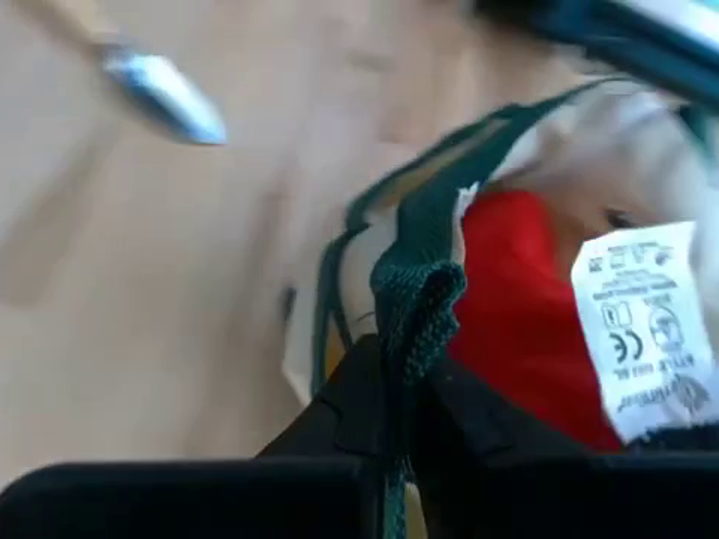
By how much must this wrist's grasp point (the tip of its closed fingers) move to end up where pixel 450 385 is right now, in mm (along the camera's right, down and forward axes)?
(5, 0, -31)

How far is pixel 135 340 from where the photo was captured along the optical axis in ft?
0.740

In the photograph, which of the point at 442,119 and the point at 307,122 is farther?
the point at 442,119

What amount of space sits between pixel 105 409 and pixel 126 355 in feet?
0.082

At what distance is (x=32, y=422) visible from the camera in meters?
0.200

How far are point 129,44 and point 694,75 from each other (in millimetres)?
495

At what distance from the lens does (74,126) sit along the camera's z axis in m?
0.259

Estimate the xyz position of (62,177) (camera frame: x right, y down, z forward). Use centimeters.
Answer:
(-15.3, -4.7, 24.6)

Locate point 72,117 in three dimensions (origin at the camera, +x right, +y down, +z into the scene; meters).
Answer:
(-0.156, -0.083, 0.261)

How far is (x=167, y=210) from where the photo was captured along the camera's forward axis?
256mm

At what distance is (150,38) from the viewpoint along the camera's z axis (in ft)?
0.978

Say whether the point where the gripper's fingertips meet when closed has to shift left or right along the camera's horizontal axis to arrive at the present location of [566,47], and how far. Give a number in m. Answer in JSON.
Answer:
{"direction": "right", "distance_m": 0.177}

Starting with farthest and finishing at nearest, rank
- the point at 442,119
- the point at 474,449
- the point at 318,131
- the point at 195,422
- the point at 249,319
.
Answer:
the point at 442,119 → the point at 318,131 → the point at 249,319 → the point at 195,422 → the point at 474,449

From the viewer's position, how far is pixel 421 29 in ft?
1.258

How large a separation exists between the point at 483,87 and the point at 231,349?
0.916 ft

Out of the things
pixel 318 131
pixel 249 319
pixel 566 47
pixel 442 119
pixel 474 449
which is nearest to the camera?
pixel 474 449

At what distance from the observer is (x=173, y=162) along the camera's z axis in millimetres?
269

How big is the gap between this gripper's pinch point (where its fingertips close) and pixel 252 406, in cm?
14.3

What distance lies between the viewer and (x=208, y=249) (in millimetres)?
255

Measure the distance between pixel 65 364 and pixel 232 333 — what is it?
0.074m

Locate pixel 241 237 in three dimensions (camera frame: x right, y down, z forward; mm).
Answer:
(-64, -17, 264)

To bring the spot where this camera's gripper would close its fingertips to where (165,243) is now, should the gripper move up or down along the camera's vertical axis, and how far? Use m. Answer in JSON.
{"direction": "up", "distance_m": 0.032}

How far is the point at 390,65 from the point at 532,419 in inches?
13.20

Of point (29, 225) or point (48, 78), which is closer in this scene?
point (29, 225)

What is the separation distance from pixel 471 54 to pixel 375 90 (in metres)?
0.104

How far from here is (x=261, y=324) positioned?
248mm

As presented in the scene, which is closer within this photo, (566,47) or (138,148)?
(138,148)
